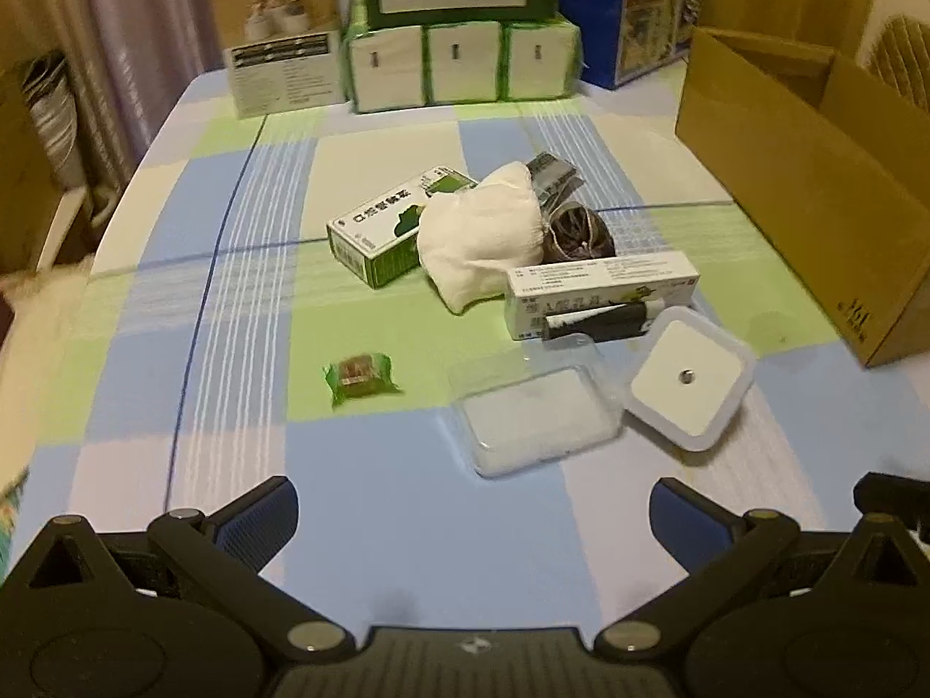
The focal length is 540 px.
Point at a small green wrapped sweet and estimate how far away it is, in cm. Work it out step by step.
Pixel: (360, 378)
Edge pixels: (327, 384), (391, 370)
Apparent span = sqrt((391 - 327)^2 + (384 - 370)^2) = 66 px
Physical span ≈ 3.8 cm
Depth = focal length * physical span / apparent span = 540 * 3.8 / 66 = 31.1 cm
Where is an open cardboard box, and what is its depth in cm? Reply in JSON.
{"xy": [844, 231], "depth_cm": 31.8}
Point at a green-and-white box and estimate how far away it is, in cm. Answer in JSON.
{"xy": [392, 235], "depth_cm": 36.5}
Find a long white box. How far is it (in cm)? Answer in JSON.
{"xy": [602, 293], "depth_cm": 32.5}
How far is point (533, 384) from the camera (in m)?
0.32
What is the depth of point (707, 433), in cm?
26.5
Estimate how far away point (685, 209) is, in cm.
44.2
